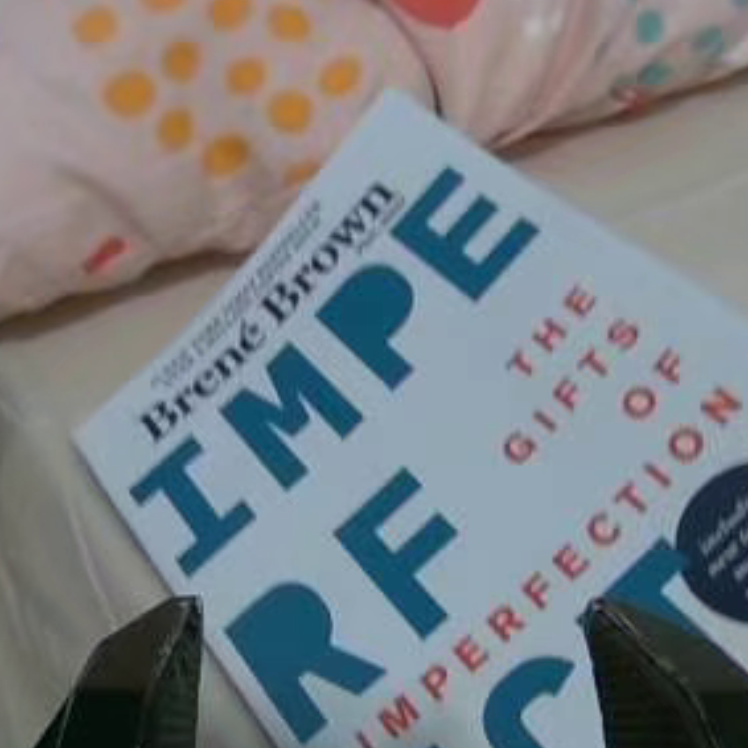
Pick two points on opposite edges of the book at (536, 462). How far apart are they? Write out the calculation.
True span ≈ 14.6 cm
Edge pixels: (234, 682), (741, 315)
Apparent span = √((741 - 234)² + (682 - 315)²) = 626 px
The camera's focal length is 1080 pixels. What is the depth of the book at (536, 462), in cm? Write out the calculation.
Distance = focal length · true span / apparent span = 1080 · 14.6 / 626 = 25.2 cm
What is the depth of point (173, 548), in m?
0.30
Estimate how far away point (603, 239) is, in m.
0.26
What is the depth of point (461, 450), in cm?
26.6
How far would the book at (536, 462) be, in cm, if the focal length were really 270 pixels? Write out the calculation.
Distance = focal length · true span / apparent span = 270 · 14.6 / 626 = 6.3 cm
